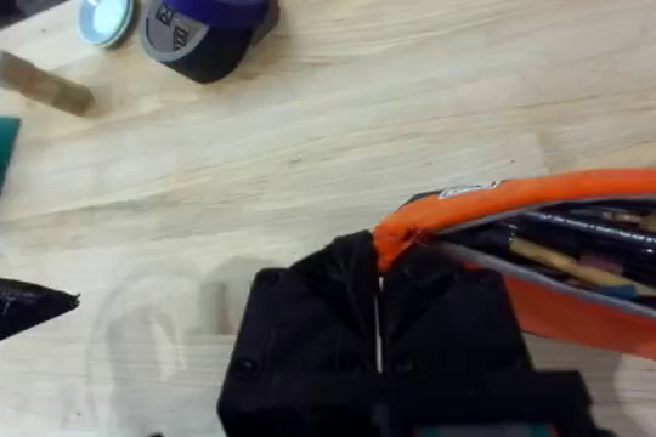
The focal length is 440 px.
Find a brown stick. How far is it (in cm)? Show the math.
Pixel: (37, 83)
Opposite edges: (30, 99), (41, 69)
Span in pixels = √((41 − 30)² + (99 − 69)²) = 32 px
Real span ≈ 3.4 cm
Depth = focal length × real span / span in pixels = 440 × 3.4 / 32 = 46.8 cm
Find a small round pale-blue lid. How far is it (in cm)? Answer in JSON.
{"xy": [108, 18], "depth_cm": 50.3}
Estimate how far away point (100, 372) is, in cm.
43.9
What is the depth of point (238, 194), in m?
0.406
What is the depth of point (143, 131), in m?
0.469
